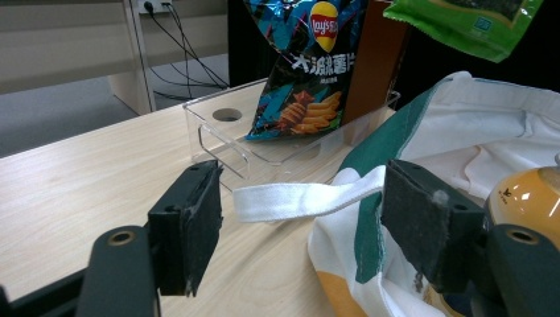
* **the point at <289, 147> depth beyond the point at <441, 245>:** 344mm
* **the point at <60, 132> depth beyond the point at <440, 214>:** 1490mm
* **the point at <494, 153> depth beyond the point at <229, 280>:** 81mm
* **the point at <229, 280> distance from the point at <289, 147>:** 217mm
* **distance camera to the point at <315, 238>:** 230mm
* **Euclidean the point at <440, 214>–the point at <60, 132>:** 1949mm
